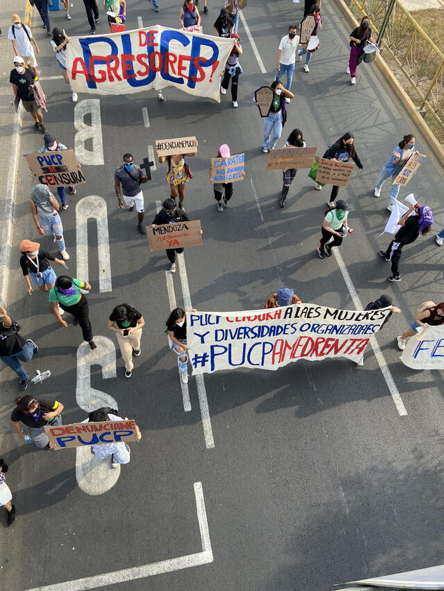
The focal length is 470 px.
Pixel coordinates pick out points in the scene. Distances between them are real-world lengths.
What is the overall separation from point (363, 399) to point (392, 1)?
12.3 meters

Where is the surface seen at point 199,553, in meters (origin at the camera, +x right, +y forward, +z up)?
(-0.31, 6.30, -3.50)

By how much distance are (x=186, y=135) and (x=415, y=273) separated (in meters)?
6.46

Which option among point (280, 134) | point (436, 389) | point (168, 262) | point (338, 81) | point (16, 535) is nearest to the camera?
point (16, 535)

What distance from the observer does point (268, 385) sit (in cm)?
782

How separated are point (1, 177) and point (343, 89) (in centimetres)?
950

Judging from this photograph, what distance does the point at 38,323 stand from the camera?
27.9ft

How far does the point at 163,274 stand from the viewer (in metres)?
9.26

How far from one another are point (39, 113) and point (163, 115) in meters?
3.08

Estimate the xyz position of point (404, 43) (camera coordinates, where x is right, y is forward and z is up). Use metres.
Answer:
(5.58, 14.27, 7.72)

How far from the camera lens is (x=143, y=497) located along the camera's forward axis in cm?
671

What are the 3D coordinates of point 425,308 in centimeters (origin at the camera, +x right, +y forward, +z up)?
(328, 750, -21)

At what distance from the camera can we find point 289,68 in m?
12.3

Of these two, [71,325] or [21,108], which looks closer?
[71,325]

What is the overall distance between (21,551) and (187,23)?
1265 centimetres

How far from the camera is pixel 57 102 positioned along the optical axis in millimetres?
12516

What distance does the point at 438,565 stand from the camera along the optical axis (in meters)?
6.22

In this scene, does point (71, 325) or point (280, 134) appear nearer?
point (71, 325)

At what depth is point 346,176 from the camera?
30.9 feet

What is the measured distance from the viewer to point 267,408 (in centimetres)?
757

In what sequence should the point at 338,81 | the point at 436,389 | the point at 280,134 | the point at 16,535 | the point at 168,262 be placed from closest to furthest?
the point at 16,535, the point at 436,389, the point at 168,262, the point at 280,134, the point at 338,81

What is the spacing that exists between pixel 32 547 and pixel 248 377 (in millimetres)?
3965
